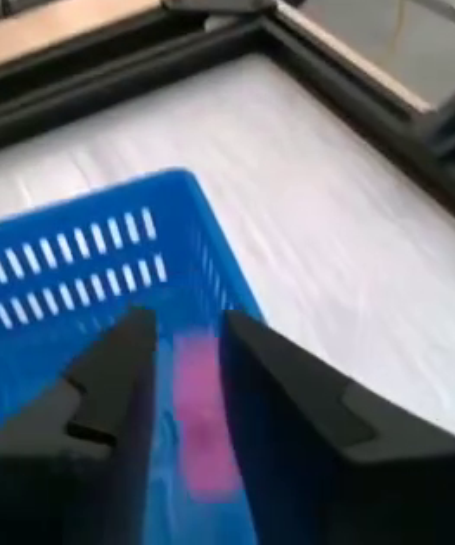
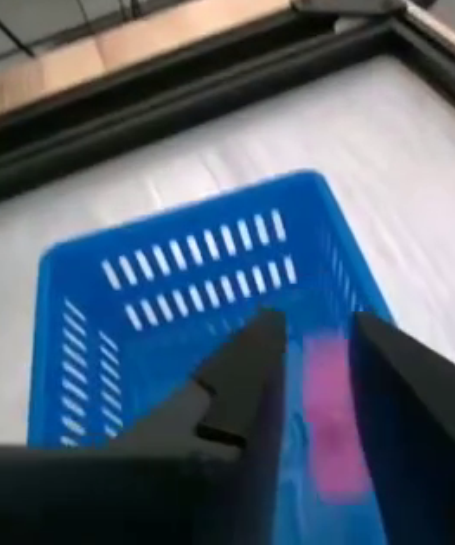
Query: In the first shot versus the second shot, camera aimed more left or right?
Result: right
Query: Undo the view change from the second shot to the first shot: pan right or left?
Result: left
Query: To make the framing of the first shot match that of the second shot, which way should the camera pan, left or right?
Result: left
